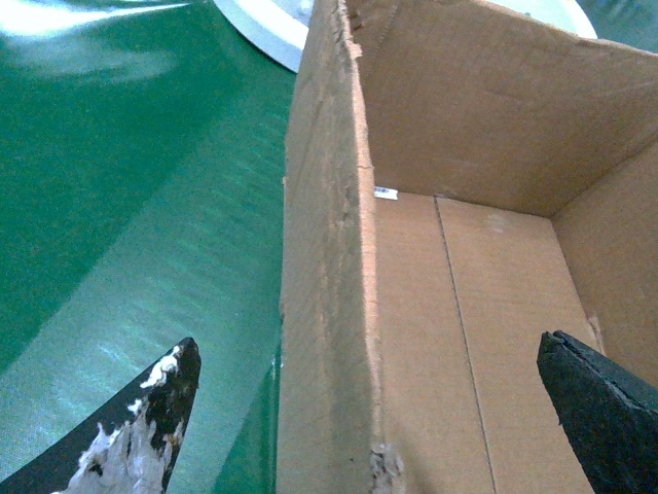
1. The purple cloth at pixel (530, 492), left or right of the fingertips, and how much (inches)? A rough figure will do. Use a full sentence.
There isn't a purple cloth in this view.
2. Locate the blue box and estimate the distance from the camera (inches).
I'd need a view that shows the blue box, and this one doesn't.
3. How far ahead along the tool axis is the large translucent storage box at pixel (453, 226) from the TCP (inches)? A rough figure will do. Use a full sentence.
I don't see any large translucent storage box in this image.
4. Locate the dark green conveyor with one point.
(124, 206)
